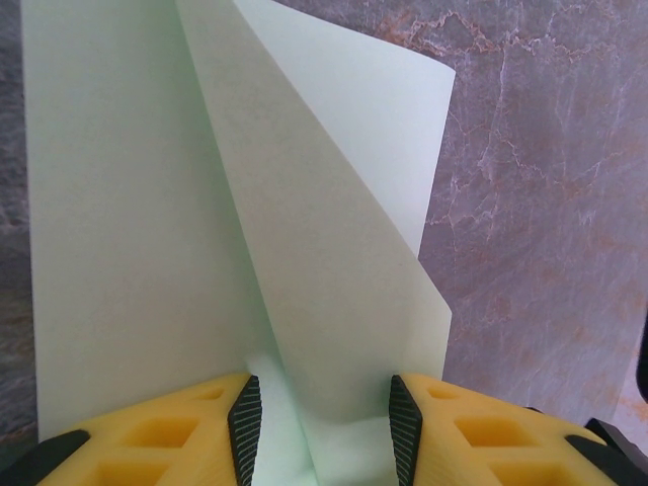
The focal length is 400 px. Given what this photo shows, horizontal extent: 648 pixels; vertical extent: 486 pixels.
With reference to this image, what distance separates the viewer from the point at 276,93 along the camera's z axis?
8.0 centimetres

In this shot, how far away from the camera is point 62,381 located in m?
0.066

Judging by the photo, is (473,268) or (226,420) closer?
(226,420)

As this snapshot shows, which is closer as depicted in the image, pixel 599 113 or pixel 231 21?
pixel 231 21

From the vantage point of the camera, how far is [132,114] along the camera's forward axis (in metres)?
0.064

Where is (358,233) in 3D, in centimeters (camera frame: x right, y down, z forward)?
(1.0, -0.3, 10.1)

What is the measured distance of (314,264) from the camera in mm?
94

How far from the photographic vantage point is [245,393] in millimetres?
81

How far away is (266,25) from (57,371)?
0.236 feet

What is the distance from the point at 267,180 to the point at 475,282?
0.363ft

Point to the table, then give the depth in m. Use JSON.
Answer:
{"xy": [547, 203], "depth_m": 0.191}

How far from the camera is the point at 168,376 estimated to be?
79 millimetres

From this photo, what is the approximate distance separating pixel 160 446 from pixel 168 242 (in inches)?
1.45

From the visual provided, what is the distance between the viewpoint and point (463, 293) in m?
0.154

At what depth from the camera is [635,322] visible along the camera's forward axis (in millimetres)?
450

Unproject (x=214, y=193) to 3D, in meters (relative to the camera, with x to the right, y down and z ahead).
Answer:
(-0.020, -0.010, 0.077)

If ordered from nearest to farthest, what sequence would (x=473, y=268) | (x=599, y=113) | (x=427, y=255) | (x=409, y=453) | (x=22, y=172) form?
1. (x=22, y=172)
2. (x=409, y=453)
3. (x=427, y=255)
4. (x=473, y=268)
5. (x=599, y=113)

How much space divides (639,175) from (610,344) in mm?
171
